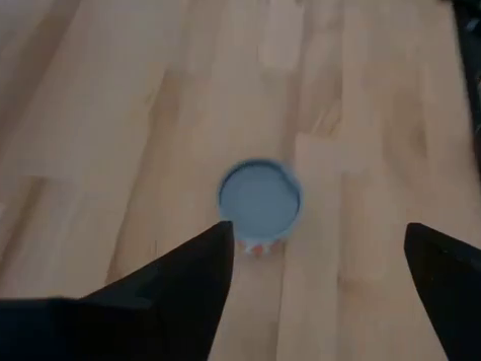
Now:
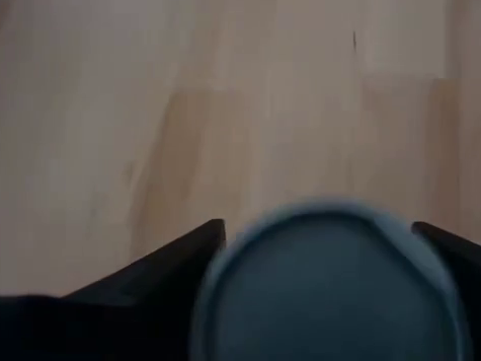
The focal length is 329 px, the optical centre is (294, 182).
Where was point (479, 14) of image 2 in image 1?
[314, 44]
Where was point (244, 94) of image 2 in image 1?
[203, 70]
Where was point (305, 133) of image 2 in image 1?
[232, 88]
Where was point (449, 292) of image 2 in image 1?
on the gripper
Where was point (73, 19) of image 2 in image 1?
[109, 28]
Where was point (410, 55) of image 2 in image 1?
[282, 59]
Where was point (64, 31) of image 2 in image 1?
[105, 34]
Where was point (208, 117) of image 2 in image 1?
[185, 79]
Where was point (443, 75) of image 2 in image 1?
[295, 68]
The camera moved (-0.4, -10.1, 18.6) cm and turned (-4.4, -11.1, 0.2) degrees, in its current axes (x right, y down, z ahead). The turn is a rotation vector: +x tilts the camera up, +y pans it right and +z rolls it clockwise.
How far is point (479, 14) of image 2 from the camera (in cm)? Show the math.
Match in image 1: (314, 44)
Lens distortion: small
With the camera's turn undone = (314, 44) rotated by (4.4, 11.1, -0.2) degrees = (381, 8)
Shift in x = 381 - 479 = -98 px
Pixels from centre = 381 - 294 = 87 px
Depth = (focal length * move right - pixels from centre * move ahead) / shift = (329 * (-0.4) - 87 * 18.6) / (-98) = (-131.6 - 1618.2) / (-98) = -1749.8 / (-98) = 17.9 cm
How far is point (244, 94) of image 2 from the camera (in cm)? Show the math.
Match in image 1: (203, 70)
Lens distortion: small
With the camera's turn undone = (203, 70) rotated by (4.4, 11.1, -0.2) degrees = (267, 46)
Shift in y = 46 - 94 = -48 px
Pixels from centre = 46 - 182 = -136 px
Depth = (focal length * move down - pixels from centre * move ahead) / shift = (329 * (-10.1) - (-136) * 18.6) / (-48) = (-3322.9 - (-2529.6)) / (-48) = -793.3 / (-48) = 16.5 cm
